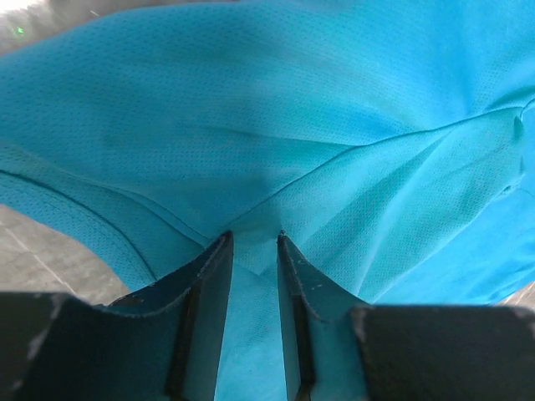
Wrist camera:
Determine the left-right offset of the teal cloth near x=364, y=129 from the fingertips. I need it in inches. Answer in JSON. Use signs: + is right.
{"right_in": 1.9}
Compute the distance along the gripper's forward axis from the finger tips to the teal cloth. I need it in inches. Answer in JSON.
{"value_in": 1.3}
